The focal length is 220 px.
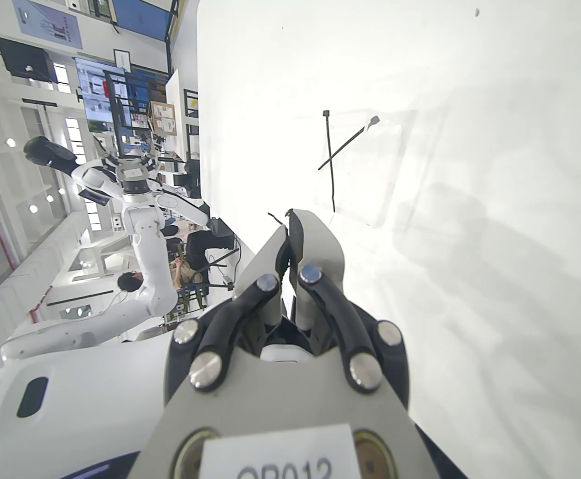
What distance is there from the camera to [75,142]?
14.079ft

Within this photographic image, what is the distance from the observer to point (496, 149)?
4.53 inches

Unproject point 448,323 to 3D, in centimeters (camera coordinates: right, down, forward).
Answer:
(11.4, 5.9, 14.9)

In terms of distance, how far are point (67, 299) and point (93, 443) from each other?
5.880 metres

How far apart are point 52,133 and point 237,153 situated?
20.608ft

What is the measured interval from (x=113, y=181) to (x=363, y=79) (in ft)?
6.086

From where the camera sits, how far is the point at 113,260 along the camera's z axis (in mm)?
4767

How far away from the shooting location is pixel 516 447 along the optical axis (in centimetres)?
12.8

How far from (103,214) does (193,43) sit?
410.6 cm

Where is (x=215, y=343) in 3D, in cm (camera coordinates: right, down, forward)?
(-2.2, 3.1, 6.5)

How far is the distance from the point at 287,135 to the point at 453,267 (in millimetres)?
248

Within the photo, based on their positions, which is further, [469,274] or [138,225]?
[138,225]

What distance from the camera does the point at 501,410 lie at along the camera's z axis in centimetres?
13.2

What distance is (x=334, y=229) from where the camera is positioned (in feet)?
0.760

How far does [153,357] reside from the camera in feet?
1.518

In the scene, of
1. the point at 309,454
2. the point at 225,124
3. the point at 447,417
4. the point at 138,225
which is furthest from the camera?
the point at 138,225

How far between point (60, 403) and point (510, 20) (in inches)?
26.00

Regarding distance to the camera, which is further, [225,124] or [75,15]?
[75,15]

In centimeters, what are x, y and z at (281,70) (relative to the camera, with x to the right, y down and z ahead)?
(-1.1, -24.0, 27.8)

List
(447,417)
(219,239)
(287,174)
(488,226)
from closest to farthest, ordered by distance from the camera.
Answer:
(488,226) → (447,417) → (287,174) → (219,239)

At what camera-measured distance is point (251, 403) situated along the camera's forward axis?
54 mm

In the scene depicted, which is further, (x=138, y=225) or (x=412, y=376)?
(x=138, y=225)

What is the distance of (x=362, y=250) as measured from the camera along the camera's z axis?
20.4 cm
